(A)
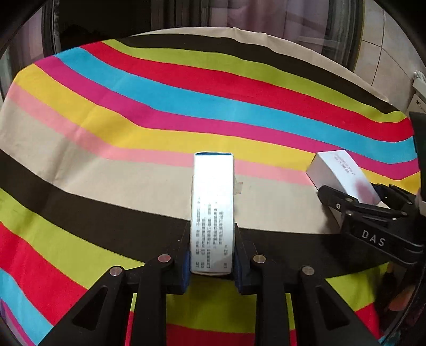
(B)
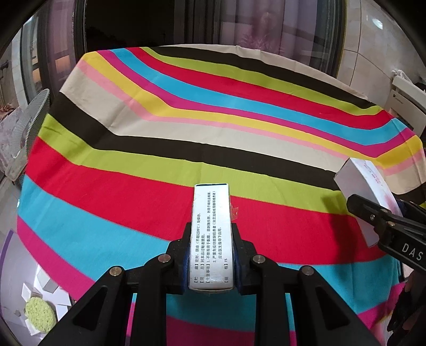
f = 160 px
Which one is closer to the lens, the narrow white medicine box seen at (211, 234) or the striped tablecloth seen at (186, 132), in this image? Pretty sure it's the narrow white medicine box.
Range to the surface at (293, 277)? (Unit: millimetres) 65 millimeters from the camera.
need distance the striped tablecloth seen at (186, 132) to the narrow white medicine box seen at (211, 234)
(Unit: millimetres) I'd say 201 millimeters.
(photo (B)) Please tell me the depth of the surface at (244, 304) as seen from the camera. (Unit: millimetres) Depth: 101 millimeters.
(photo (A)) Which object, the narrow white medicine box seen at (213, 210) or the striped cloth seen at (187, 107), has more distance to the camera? The striped cloth.
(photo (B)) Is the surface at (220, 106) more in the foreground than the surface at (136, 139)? no
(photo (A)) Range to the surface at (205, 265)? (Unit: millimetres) Its depth is about 89 millimeters.
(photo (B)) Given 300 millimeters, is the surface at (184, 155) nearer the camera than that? yes
